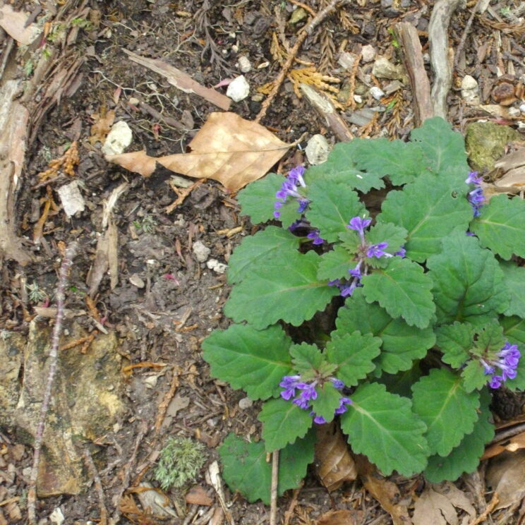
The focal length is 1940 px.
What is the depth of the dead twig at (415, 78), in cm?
94.0
